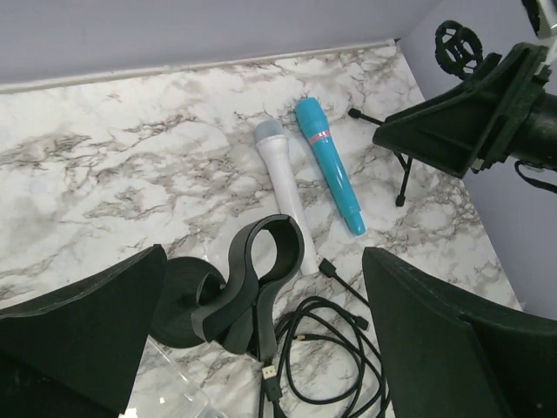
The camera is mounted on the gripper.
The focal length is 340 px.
**Question:** How far does the camera sit from the spot at pixel (326, 259)? In inches, please. Roughly is fine. Return JSON.
**Answer:** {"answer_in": 20}

**Question:** How far does the camera sit from the spot at pixel (97, 77)? In inches, please. Roughly is fine. Return JSON.
**Answer:** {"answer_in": 17}

**Question:** How far does the camera sit from the spot at pixel (165, 83)? In inches, please. Roughly is fine. Return JSON.
**Answer:** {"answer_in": 19}

**Question:** How far does the camera sit from the spot at pixel (227, 296)? In inches, please. Roughly is fine. Return JSON.
**Answer:** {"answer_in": 9}

**Question:** How far does the camera sit from the spot at pixel (265, 97)? In inches, please. Roughly is fine. Return JSON.
**Answer:** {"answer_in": 22}

**Question:** How far does the camera sit from the spot at pixel (456, 154)? In inches, please. Roughly is fine. Return JSON.
**Answer:** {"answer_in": 11}

**Question:** Report the depth value at the spot at pixel (244, 96). In inches, please. Roughly is fine. Return JSON.
**Answer:** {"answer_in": 21}

